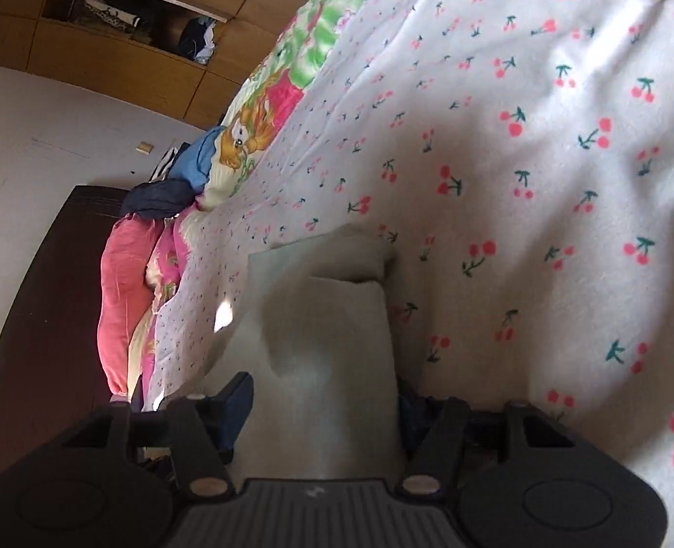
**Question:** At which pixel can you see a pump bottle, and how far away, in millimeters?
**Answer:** I can't answer that: there isn't a pump bottle in the photo.

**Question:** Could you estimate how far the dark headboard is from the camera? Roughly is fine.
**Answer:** 935 millimeters

